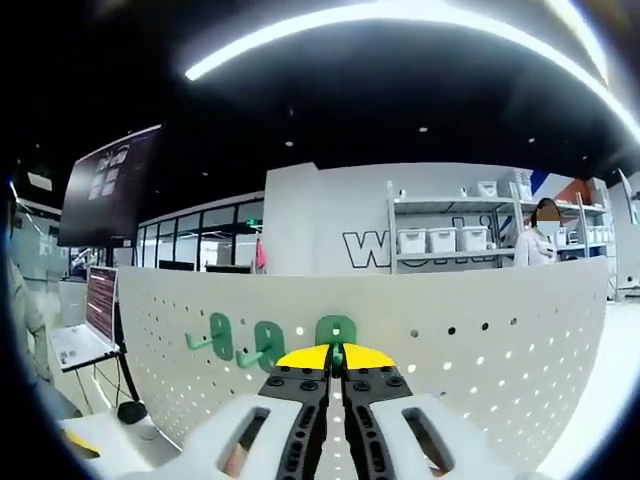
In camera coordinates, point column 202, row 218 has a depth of thirteen feet.
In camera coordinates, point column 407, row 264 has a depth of eight feet.
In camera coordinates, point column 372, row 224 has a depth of nine feet.
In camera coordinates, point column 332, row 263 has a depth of nine feet.
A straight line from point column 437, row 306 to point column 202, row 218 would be sixteen feet long.
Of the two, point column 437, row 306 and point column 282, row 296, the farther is point column 282, row 296.
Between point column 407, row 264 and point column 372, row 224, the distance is two feet.
